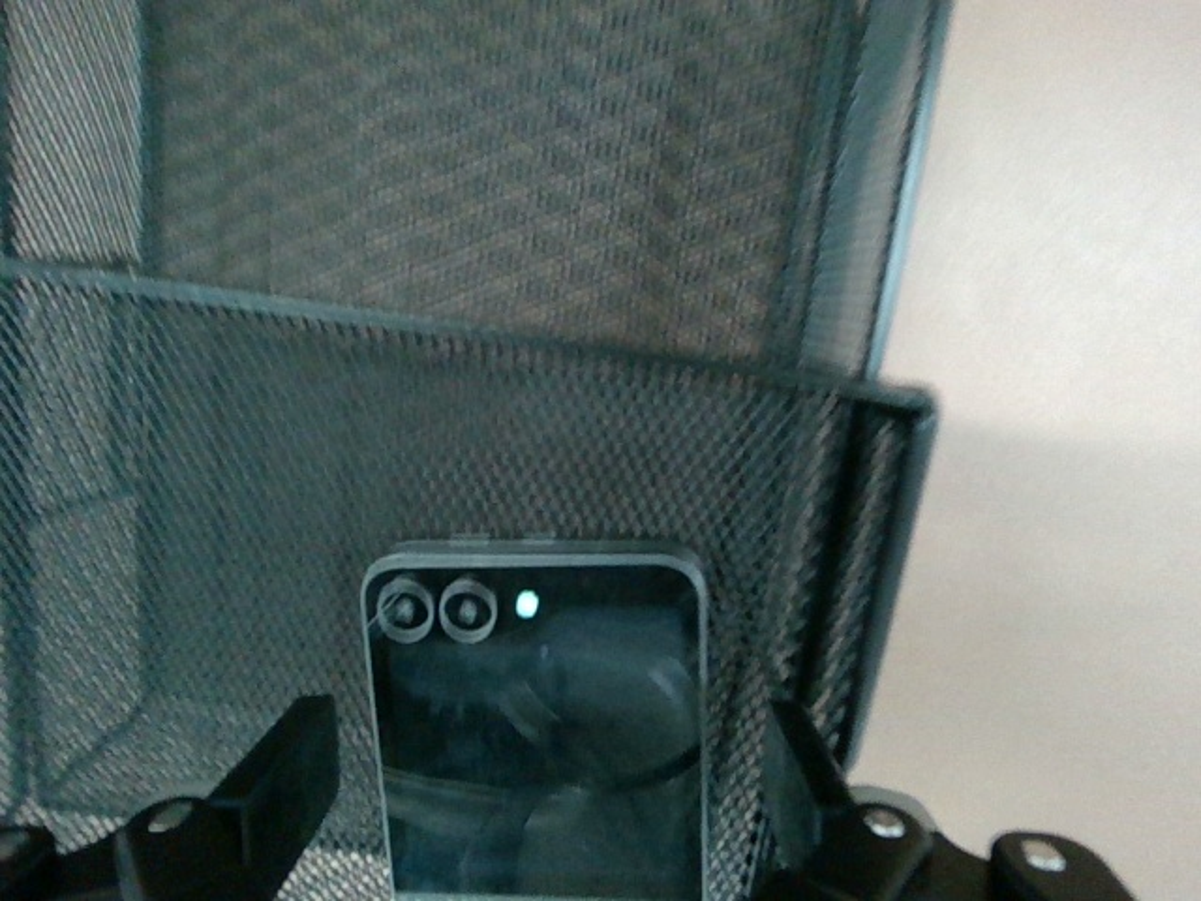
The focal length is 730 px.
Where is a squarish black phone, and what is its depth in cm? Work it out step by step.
Pixel: (537, 723)
Edges: (378, 726), (704, 721)
Size in pixels = √((704 - 378)² + (726 - 721)²) = 326 px
True size ≈ 7.1 cm
Distance from the camera = focal length · true size / size in pixels = 730 · 7.1 / 326 = 15.9 cm
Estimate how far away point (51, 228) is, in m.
0.231
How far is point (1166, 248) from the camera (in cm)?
26.4
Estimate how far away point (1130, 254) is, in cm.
26.5
